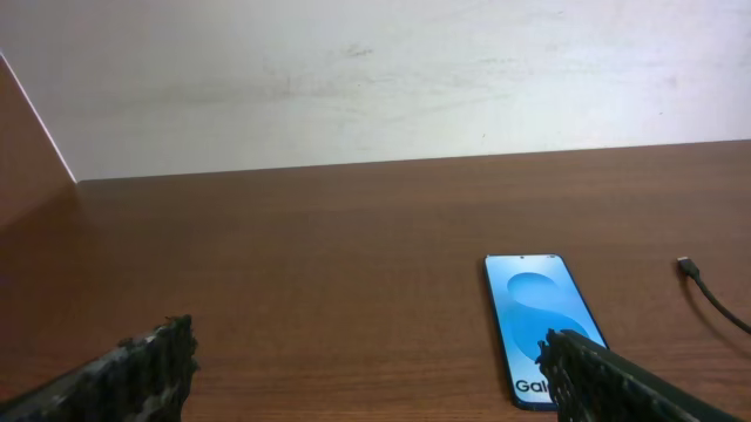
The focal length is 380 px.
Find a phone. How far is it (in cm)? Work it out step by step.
Position in the image: (538, 303)
Edge pixels: (500, 337), (591, 319)
Apparent size = √((591 - 500)² + (337 - 319)²) = 93 px
Actual size ≈ 7.6 cm
Depth = focal length · actual size / apparent size = 380 · 7.6 / 93 = 31.1 cm
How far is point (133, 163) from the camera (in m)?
0.65
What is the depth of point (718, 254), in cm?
36.3
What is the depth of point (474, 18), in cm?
51.7
